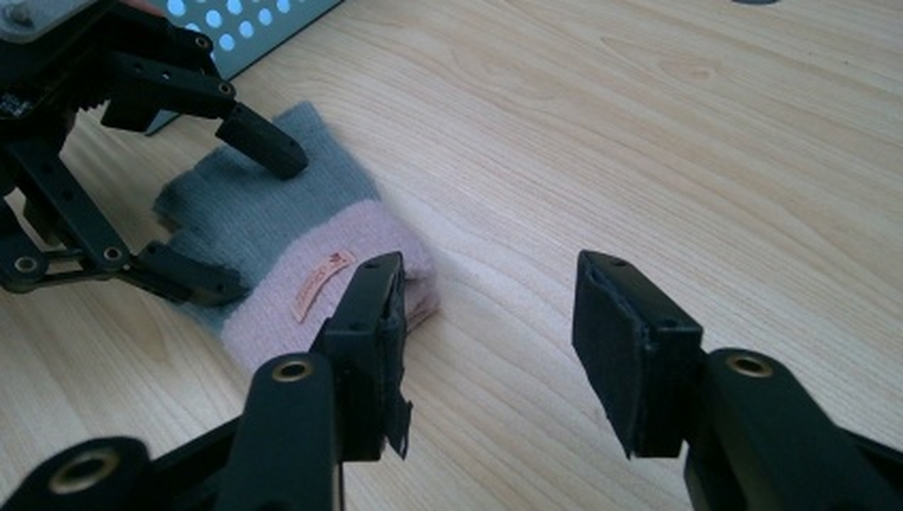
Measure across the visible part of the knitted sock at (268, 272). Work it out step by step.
Real size: about 9.8 cm
Endpoints: (203, 321), (375, 192)
Apparent size = sqrt((375 - 203)^2 + (321 - 192)^2) = 215 px
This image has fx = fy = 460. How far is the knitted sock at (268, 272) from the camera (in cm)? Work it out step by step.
Distance = focal length * real size / apparent size = 460 * 9.8 / 215 = 21.0 cm
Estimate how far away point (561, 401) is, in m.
0.181
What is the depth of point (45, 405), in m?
0.200
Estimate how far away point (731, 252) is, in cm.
20.7
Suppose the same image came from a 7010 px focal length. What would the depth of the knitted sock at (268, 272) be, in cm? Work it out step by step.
Distance = focal length * real size / apparent size = 7010 * 9.8 / 215 = 319.5 cm
